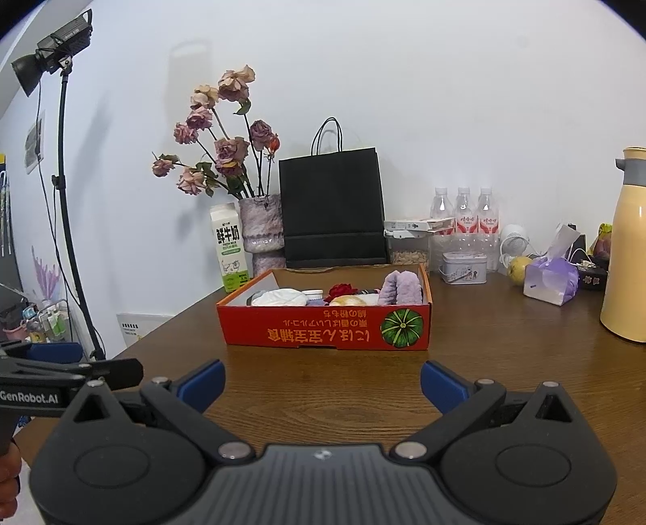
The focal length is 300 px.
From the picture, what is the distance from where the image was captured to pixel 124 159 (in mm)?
941

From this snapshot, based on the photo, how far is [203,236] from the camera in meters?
0.955

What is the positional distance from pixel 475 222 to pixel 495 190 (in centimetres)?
12.1

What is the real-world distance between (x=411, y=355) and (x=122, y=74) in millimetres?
1493

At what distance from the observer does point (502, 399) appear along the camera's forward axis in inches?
2.97

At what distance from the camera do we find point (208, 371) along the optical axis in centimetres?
11.1

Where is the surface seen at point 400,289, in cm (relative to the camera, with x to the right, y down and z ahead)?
(11.3, -0.2, 43.6)

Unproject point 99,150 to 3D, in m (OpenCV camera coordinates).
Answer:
(-1.009, -0.636, 0.956)

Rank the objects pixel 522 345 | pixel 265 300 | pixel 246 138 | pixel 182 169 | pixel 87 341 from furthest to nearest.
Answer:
pixel 87 341, pixel 182 169, pixel 246 138, pixel 265 300, pixel 522 345

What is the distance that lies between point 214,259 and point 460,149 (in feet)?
2.740

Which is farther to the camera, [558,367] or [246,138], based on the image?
[246,138]

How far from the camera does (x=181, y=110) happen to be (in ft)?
2.706

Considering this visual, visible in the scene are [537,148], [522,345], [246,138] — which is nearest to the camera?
[522,345]

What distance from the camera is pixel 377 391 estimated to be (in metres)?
0.334

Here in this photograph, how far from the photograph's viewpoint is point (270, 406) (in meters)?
0.326

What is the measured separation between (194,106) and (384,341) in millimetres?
678

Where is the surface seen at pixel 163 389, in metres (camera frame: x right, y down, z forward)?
(-0.048, 0.030, 0.078)

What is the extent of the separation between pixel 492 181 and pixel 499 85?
0.960 feet

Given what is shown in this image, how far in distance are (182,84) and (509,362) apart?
3.964 feet

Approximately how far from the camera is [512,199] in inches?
26.59

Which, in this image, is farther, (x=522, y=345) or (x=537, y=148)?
(x=537, y=148)

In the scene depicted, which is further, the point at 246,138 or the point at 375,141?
the point at 246,138

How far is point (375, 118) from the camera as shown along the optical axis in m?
0.707
